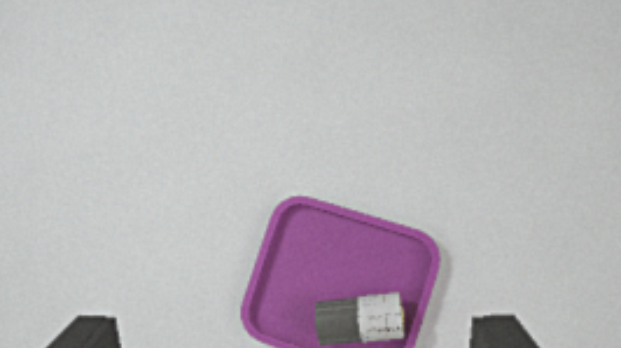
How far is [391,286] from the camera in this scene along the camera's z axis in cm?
42.0

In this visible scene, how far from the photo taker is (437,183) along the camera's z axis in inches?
17.21

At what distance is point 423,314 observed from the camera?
1.315ft

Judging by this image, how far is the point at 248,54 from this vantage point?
497mm

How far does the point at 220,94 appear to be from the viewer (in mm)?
492

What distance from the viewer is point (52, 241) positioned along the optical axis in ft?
1.602

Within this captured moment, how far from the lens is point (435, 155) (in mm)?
443

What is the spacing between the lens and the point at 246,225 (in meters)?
0.457

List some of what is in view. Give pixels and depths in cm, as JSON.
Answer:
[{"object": "battery", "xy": [360, 318], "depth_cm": 38.6}, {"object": "tray", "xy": [337, 265], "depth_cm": 43.2}]
